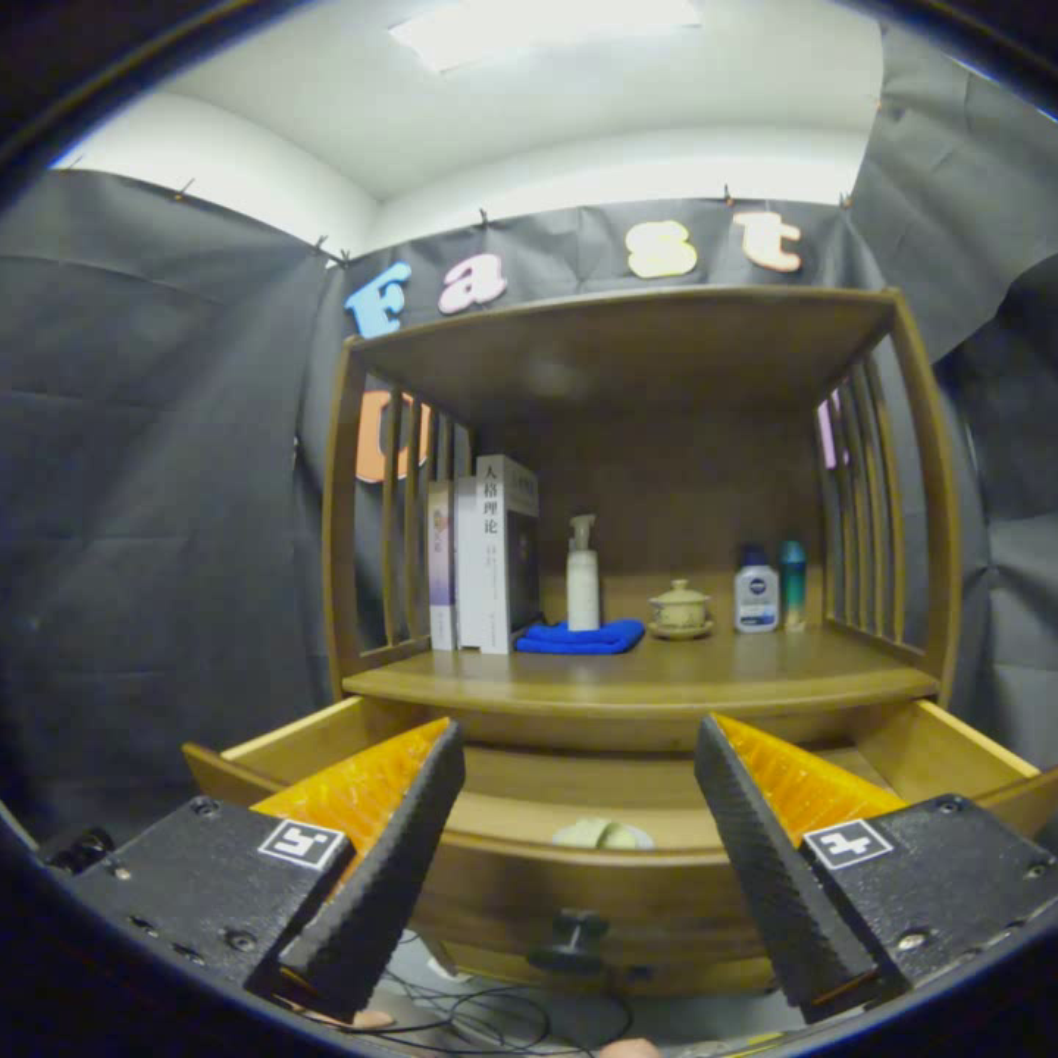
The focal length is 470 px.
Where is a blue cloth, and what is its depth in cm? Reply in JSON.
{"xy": [547, 637], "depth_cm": 55.8}
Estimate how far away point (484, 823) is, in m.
0.295
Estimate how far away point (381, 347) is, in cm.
40.6
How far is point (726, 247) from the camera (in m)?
1.118
